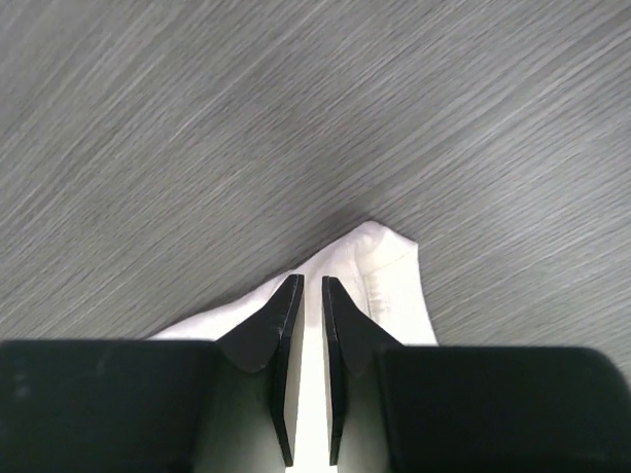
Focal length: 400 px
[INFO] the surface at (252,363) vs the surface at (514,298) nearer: surface at (252,363)
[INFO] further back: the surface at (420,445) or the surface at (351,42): surface at (351,42)
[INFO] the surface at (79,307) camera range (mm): 246
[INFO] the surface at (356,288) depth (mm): 203
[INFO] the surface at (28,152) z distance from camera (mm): 225
